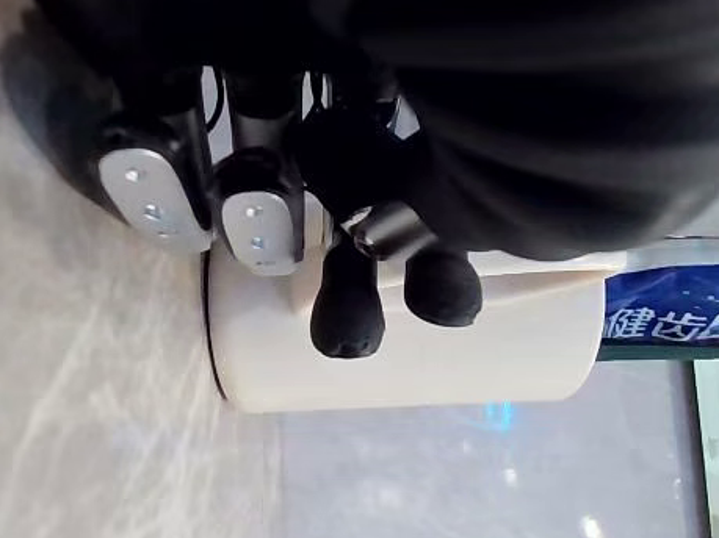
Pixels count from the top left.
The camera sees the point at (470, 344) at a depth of 17.9 centimetres.
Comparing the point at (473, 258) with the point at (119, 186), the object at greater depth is the point at (473, 258).
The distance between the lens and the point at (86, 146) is 8.1 centimetres.
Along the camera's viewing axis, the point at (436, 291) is 10.4 centimetres out.
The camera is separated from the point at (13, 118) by 6.0 centimetres.
